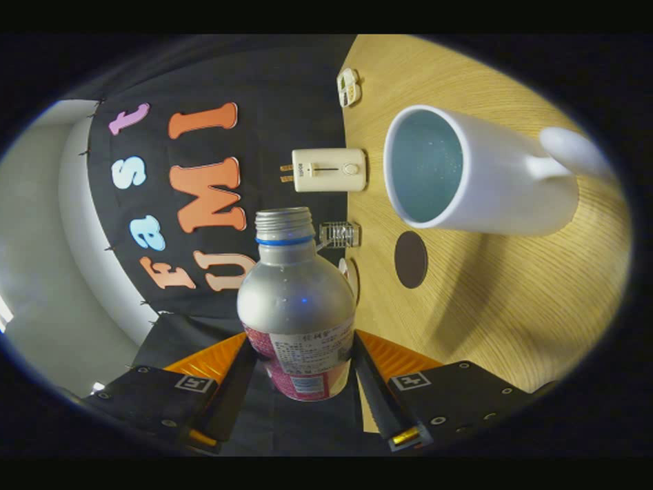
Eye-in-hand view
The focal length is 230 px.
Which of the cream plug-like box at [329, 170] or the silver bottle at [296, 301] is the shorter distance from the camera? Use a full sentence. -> For the cream plug-like box at [329, 170] versus the silver bottle at [296, 301], closer to the camera is the silver bottle.
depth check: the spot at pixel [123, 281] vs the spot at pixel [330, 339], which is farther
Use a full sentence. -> Ranking the spot at pixel [123, 281] and the spot at pixel [330, 339] by depth, the farther comes out as the spot at pixel [123, 281].
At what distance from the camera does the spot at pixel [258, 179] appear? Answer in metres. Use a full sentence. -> The photo places the spot at pixel [258, 179] at a depth of 0.786 m.
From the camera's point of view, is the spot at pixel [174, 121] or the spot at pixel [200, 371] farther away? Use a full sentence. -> Comparing the spot at pixel [200, 371] with the spot at pixel [174, 121], the object at greater depth is the spot at pixel [174, 121].
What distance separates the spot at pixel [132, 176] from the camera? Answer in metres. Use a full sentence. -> The estimated depth of the spot at pixel [132, 176] from the camera is 0.628 m.
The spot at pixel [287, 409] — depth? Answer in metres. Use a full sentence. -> In this image, the depth of the spot at pixel [287, 409] is roughly 0.860 m.
